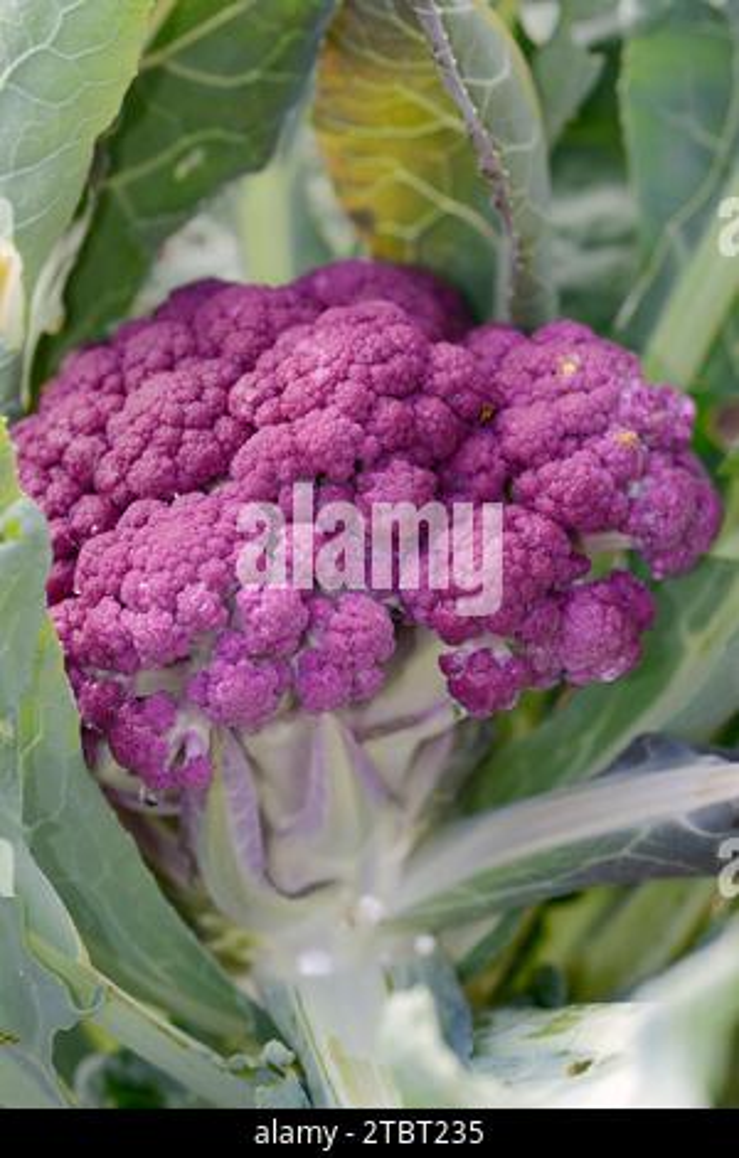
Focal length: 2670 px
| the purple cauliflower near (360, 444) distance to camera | 655 millimeters |
